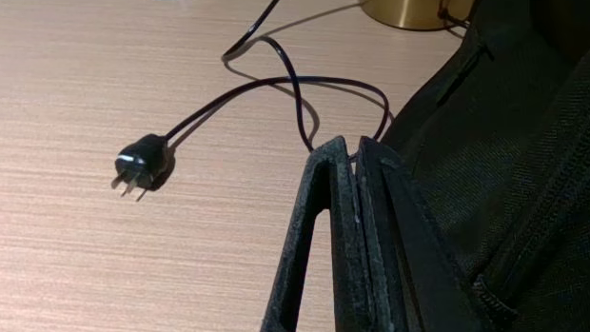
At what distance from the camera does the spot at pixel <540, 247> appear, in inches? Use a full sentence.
In this image, the depth of the spot at pixel <540, 247> is roughly 6.8 inches.
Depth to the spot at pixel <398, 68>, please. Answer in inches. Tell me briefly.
The spot at pixel <398, 68> sits 21.3 inches from the camera.
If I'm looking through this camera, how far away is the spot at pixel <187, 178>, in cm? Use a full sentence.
The estimated depth of the spot at pixel <187, 178> from the camera is 44.3 centimeters.
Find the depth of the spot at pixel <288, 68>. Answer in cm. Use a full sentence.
The spot at pixel <288, 68> is at a depth of 53.4 centimeters.
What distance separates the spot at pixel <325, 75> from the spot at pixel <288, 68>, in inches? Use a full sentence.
As the crow flies, the spot at pixel <325, 75> to the spot at pixel <288, 68> is 1.3 inches.
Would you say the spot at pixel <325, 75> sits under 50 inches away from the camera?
Yep
